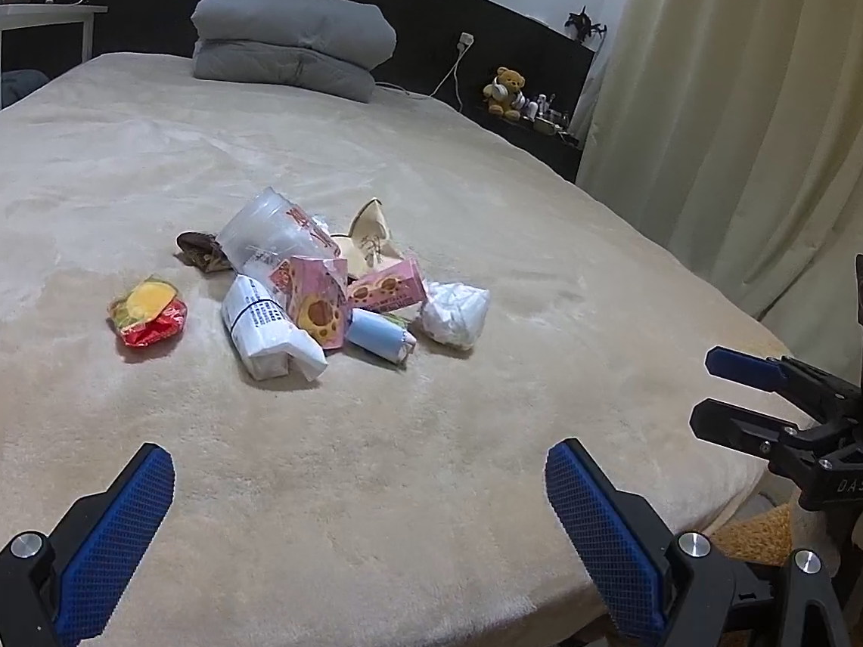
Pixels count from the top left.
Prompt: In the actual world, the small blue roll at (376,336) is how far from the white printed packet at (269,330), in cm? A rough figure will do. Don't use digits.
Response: Eight centimetres.

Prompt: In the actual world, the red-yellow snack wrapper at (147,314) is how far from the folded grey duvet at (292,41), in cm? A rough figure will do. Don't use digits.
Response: One hundred thirty-nine centimetres.

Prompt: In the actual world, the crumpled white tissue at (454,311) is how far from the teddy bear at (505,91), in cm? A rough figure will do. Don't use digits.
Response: Two hundred four centimetres.

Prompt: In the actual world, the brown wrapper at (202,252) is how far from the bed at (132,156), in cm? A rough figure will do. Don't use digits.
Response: Twenty-nine centimetres.

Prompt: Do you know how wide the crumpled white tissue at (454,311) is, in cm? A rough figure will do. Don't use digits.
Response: Five centimetres.

